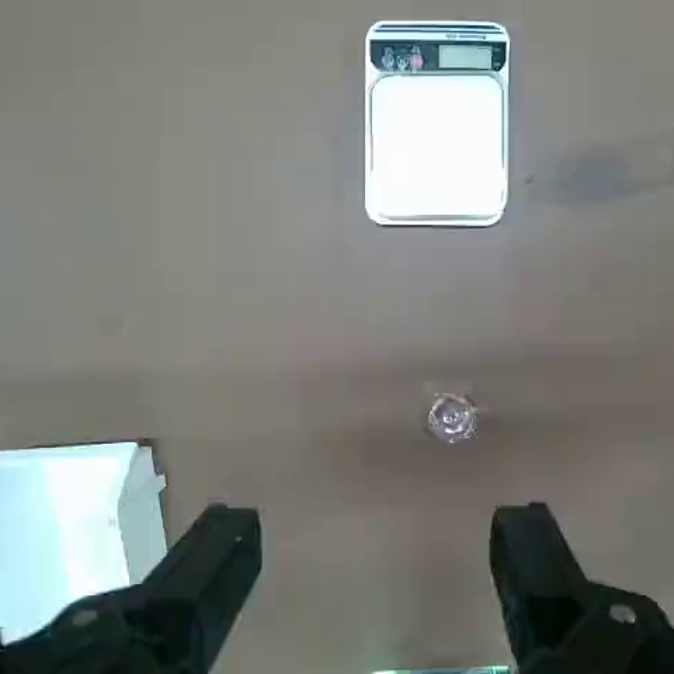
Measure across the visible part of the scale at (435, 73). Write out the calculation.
Real span: about 14.6 cm
Edge pixels: (365, 123), (506, 124)
Apparent span = sqrt((506 - 365)^2 + (124 - 123)^2) = 141 px
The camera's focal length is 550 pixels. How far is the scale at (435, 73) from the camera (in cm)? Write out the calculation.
Depth = focal length * real span / apparent span = 550 * 14.6 / 141 = 57.0 cm
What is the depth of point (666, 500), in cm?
65.9
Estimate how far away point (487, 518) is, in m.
0.659
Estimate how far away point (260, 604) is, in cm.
67.8
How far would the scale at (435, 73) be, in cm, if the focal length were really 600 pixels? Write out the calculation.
Depth = focal length * real span / apparent span = 600 * 14.6 / 141 = 62.1 cm
